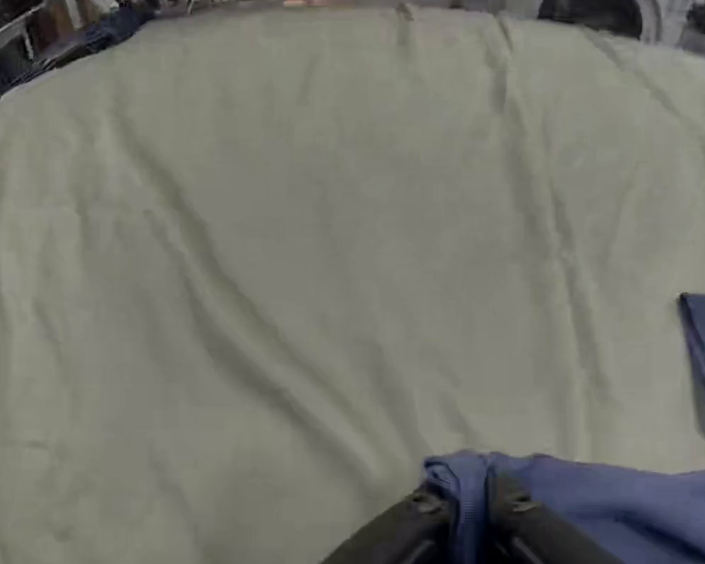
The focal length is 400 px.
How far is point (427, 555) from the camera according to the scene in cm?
7.3

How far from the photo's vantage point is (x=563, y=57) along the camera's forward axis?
1.358 feet

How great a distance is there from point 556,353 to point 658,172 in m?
0.207

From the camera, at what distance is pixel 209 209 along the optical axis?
0.248 metres

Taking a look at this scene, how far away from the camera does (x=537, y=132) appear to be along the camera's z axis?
284 mm

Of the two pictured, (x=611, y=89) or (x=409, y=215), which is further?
(x=611, y=89)

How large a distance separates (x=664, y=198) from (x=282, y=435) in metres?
0.290

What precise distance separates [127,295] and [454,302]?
0.179 meters

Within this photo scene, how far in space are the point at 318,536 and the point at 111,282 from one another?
0.591ft

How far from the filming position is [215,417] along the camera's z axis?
16.4cm

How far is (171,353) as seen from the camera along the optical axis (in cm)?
18.5

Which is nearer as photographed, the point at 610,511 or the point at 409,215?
the point at 610,511

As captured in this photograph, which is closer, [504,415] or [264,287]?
[504,415]

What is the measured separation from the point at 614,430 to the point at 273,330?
16.1 centimetres

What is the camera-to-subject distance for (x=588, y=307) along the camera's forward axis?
178 mm

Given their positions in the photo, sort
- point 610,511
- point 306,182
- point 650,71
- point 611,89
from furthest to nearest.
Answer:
point 650,71 > point 611,89 > point 306,182 > point 610,511

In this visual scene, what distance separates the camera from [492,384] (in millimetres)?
160

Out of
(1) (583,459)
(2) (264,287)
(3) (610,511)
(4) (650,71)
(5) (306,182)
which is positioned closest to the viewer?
(3) (610,511)

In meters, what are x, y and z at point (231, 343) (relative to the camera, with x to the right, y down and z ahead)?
(-0.058, 0.028, 0.185)

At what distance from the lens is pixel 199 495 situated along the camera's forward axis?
143mm

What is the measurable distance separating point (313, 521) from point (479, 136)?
27.1 centimetres

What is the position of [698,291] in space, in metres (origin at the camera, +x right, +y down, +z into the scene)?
(0.200, 0.004, 0.174)

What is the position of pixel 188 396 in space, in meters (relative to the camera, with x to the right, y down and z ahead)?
(-0.075, 0.049, 0.171)
